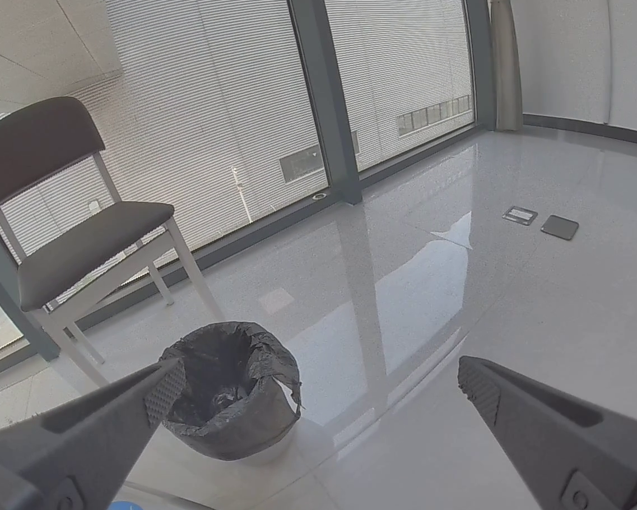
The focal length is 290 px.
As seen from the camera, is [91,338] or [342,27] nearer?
[91,338]

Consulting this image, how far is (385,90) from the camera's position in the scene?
1.428m

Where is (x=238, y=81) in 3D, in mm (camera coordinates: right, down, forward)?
(-330, -702, 1034)

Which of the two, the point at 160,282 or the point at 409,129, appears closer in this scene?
the point at 160,282

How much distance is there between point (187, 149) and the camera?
1.037 m

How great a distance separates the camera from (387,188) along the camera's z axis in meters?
1.464

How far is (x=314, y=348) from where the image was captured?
2.507 feet

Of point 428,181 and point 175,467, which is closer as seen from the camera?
point 175,467

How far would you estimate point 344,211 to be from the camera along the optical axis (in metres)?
1.360

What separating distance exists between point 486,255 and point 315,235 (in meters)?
0.675

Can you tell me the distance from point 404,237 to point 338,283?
1.086 feet

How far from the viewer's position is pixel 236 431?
1.321 ft

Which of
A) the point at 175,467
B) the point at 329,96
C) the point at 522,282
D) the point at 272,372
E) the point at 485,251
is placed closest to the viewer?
the point at 272,372

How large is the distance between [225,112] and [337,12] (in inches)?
29.64

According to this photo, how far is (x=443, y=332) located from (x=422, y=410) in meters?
0.218

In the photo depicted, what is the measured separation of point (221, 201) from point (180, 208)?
17.5 cm

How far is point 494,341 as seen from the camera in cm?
64.1

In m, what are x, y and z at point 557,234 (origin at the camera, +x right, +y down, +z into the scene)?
(0.866, -0.051, 0.866)

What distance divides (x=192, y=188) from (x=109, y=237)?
25.26 inches

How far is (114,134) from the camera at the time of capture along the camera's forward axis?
0.864m

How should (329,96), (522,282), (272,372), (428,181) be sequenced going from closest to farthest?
(272,372) → (522,282) → (329,96) → (428,181)

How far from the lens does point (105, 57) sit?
2.402 feet

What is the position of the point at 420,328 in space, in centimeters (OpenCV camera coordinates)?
(26.7, 19.6, 73.7)
